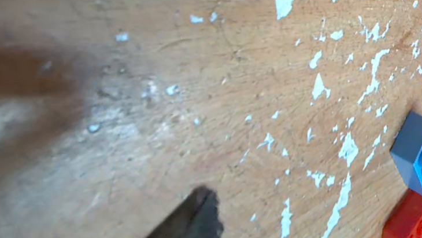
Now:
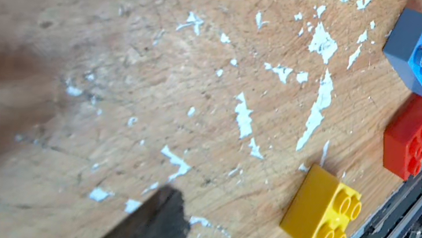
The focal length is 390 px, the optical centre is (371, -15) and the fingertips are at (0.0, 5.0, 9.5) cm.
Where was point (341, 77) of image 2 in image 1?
[357, 178]
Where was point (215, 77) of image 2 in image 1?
[273, 186]
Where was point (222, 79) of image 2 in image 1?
[278, 187]
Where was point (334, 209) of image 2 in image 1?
out of view
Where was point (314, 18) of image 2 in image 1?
[345, 129]
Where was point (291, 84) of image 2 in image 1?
[322, 187]
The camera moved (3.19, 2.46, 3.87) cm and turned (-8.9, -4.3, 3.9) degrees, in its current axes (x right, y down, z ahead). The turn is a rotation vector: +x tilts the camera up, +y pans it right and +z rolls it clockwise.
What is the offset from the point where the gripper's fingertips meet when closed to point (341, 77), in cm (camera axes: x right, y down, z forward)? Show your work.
Same point in image 1: (357, 178)
Lens distortion: small
Corrected for the turn = (357, 178) rotated by (8.9, 4.3, -3.9) degrees = (397, 107)
Disparity in x = 397 - 341 = 56 px
Pixels from centre = 397 - 371 = 26 px
Depth = (focal length * move right - pixels from centre * move ahead) / disparity = (390 * 3.19 - 26 * 3.87) / 56 = (1244.1 - 100.62) / 56 = 1143.48 / 56 = 20.4 cm
Right of the camera ≈ -1.6 cm
Down from the camera ≈ 4.5 cm
Offset = (right, down, depth) - fingertips = (-1.6, 4.5, 20.4) - (0.0, 5.0, 9.5) = (-1.6, -0.5, 10.9) cm
Between the fingers? no
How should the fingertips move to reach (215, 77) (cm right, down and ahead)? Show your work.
Same point in image 1: (273, 186)
Lens distortion: small
Corrected for the turn = (273, 186) rotated by (8.9, 4.3, -3.9) degrees = (320, 117)
Disparity in x = 320 - 215 = 105 px
Pixels from centre = 320 - 371 = -51 px
Depth = (focal length * move right - pixels from centre * move ahead) / disparity = (390 * 3.19 - (-51) * 3.87) / 105 = (1244.1 - (-197.37)) / 105 = 1441.47 / 105 = 13.7 cm
Right of the camera ≈ -5.5 cm
Down from the camera ≈ 3.0 cm
Offset = (right, down, depth) - fingertips = (-5.5, 3.0, 13.7) - (0.0, 5.0, 9.5) = (-5.5, -2.0, 4.2) cm
Between the fingers? no
